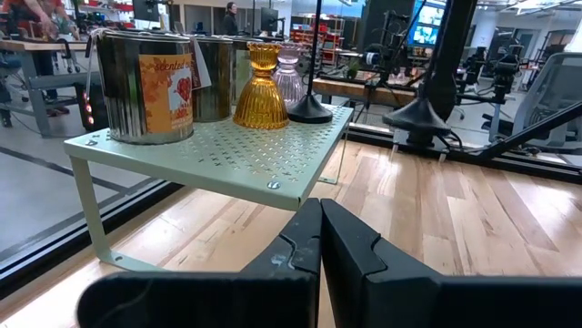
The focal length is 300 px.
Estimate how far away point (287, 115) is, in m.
0.370
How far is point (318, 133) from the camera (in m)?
0.331
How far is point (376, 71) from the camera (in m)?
1.523
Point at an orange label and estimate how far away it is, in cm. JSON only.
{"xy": [165, 68], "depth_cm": 24.7}
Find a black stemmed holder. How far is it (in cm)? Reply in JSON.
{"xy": [307, 112], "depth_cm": 37.8}
